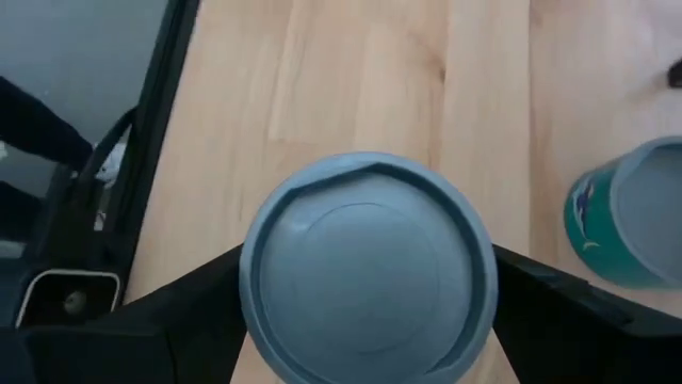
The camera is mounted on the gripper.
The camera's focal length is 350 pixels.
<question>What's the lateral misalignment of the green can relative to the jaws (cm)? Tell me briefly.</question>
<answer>Probably 11.2cm right.</answer>
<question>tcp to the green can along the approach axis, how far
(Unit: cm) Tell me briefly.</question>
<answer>Looks like 4.0cm.</answer>
